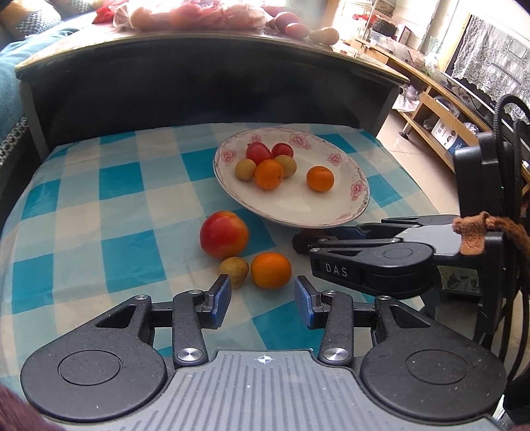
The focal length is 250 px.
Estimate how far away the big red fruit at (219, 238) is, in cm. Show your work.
True size ≈ 4.1 cm
Edges: (206, 252), (240, 218)
Size in the image = √((240 - 206)² + (252 - 218)²) = 48 px
Depth = focal length × true size / size in the image = 250 × 4.1 / 48 = 21.4 cm
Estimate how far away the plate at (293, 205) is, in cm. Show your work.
True size ≈ 18.0 cm
Edges: (217, 149), (367, 205)
Size in the image = √((367 - 217)² + (205 - 149)²) = 160 px
Depth = focal length × true size / size in the image = 250 × 18.0 / 160 = 28.1 cm
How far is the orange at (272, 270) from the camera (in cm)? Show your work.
True size ≈ 3.4 cm
Edges: (250, 270), (291, 270)
Size in the image = 291 - 250 = 41 px
Depth = focal length × true size / size in the image = 250 × 3.4 / 41 = 20.7 cm
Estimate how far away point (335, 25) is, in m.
1.755
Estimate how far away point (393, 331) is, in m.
0.068
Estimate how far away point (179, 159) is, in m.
0.295
